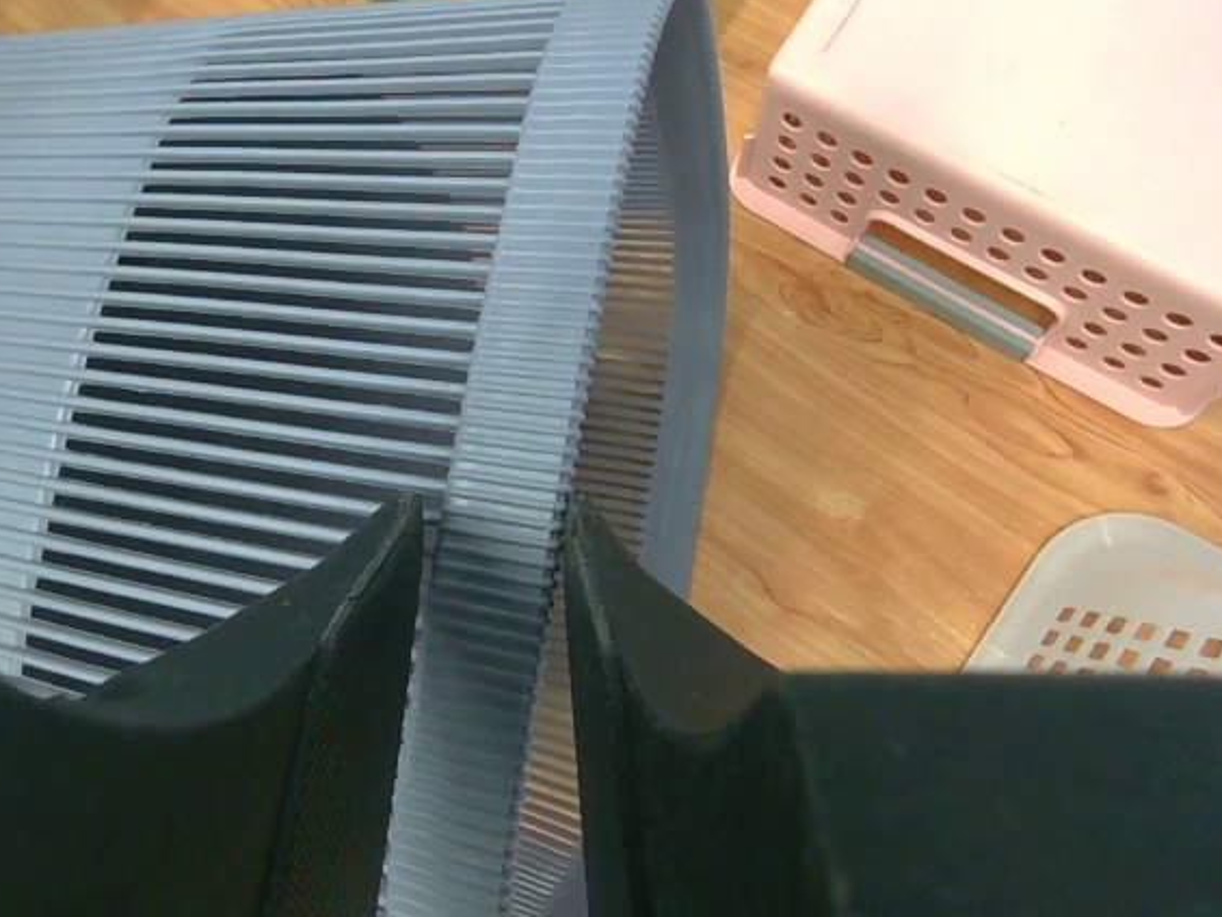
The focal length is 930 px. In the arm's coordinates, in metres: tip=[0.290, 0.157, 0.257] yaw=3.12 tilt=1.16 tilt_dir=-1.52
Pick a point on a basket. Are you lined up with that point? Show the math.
Basket: pixel (1067, 133)
Spot straight below the gripper: (491, 514)
Offset right in the image ≈ 0.164 m
Offset up in the image ≈ 0.148 m
Image right, in the arm's axes = (cos(yaw), sin(yaw)) = (cos(3.12), sin(3.12)) = (-1.000, 0.022)
Image up, in the arm's axes = (-sin(yaw), cos(yaw)) = (-0.022, -1.000)
Move = offset right × image right + offset up × image up = 0.164 × (-1.000, 0.022) + 0.148 × (-0.022, -1.000) = (-0.167, -0.144) m
Goal = tip + move = (0.290, 0.157) + (-0.167, -0.144) = (0.123, 0.013) m
Distance to move = √((-0.167)² + (-0.144)²) = 0.221 m
Lined up (within 0.02 m)? 0.221 ≥ 0.02, so no
